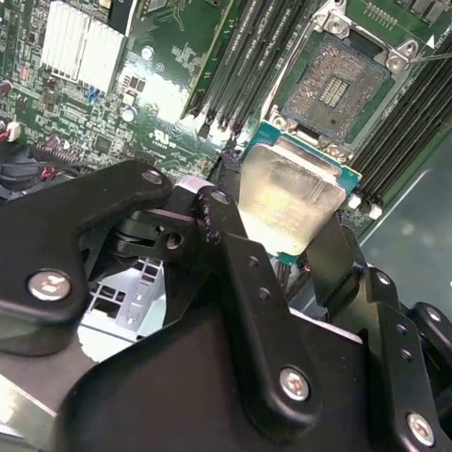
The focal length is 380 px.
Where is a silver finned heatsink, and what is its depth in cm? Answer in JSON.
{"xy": [82, 47], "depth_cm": 23.3}
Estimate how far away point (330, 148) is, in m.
0.274
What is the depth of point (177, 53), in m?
0.242
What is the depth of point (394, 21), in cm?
22.9
